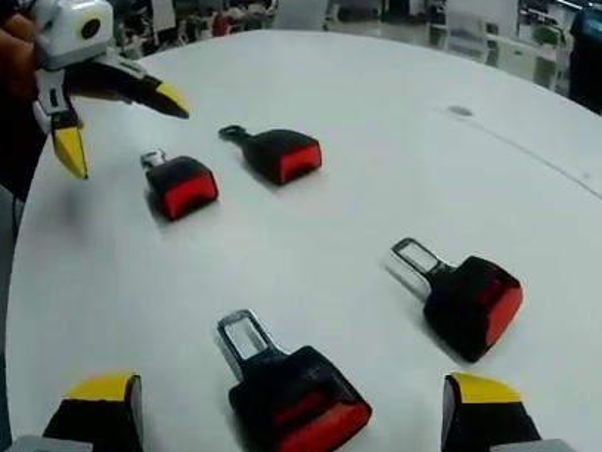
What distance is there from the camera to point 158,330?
0.581ft

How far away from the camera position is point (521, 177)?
1.011 feet

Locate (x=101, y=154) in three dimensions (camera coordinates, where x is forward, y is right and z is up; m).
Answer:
(0.411, -0.313, 0.119)

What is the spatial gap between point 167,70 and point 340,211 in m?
0.96

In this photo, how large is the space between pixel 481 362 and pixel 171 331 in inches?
7.57

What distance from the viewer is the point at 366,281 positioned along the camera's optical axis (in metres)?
0.20

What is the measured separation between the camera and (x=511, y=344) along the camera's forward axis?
0.16 metres

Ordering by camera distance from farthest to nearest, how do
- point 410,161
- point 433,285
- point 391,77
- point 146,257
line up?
1. point 391,77
2. point 410,161
3. point 146,257
4. point 433,285

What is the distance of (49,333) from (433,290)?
0.27m

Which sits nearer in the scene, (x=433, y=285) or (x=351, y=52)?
(x=433, y=285)

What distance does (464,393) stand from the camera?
3.37 inches

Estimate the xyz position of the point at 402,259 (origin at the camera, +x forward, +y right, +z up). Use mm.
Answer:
(214, 72, -23)

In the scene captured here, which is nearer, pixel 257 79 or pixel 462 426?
pixel 462 426

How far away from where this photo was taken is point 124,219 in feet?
0.89

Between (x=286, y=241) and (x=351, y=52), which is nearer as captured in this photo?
(x=286, y=241)

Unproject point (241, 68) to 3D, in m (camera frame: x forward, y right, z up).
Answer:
(0.745, -0.152, 0.420)

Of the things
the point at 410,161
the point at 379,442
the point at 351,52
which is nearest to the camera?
the point at 379,442

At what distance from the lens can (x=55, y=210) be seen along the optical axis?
0.30 meters

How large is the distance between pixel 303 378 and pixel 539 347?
16.0 centimetres

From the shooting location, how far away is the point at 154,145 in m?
0.41

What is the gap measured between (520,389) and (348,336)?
11.5 centimetres

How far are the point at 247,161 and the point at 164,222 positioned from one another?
0.12 meters

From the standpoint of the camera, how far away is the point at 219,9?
4833 mm
